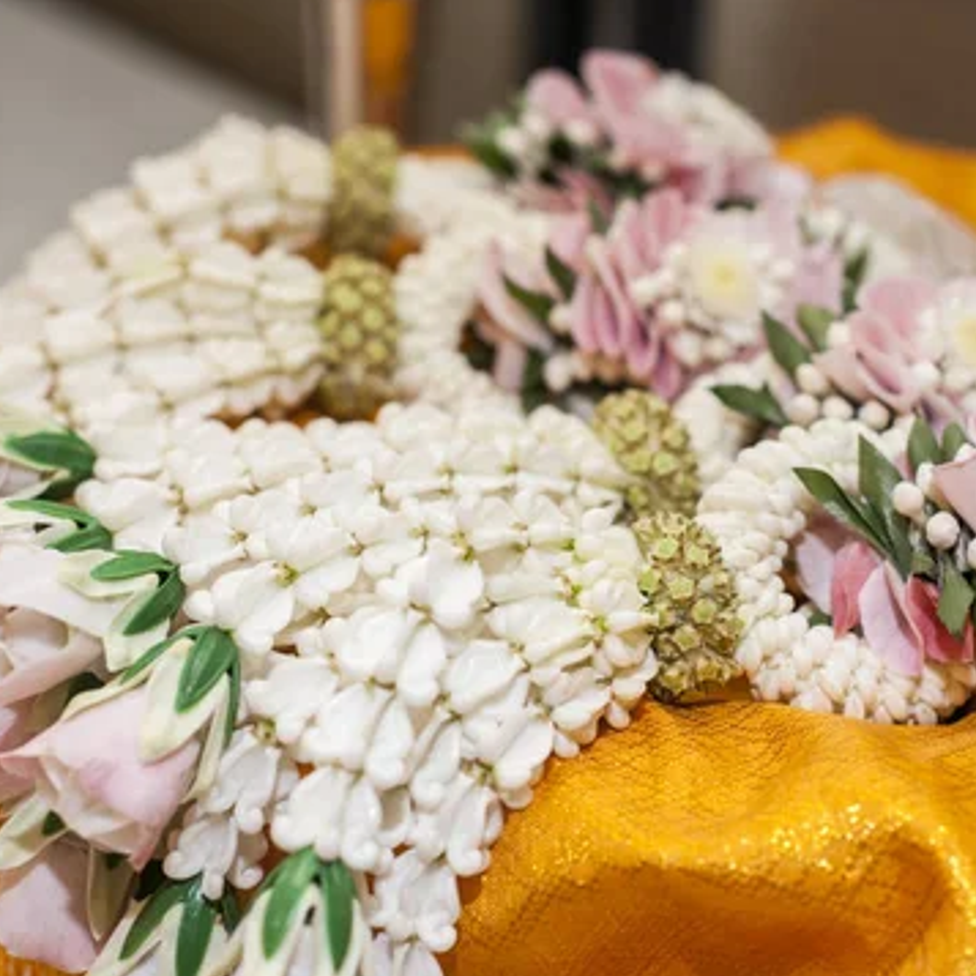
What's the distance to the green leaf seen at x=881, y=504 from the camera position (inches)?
19.7
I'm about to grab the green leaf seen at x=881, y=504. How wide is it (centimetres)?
0.7
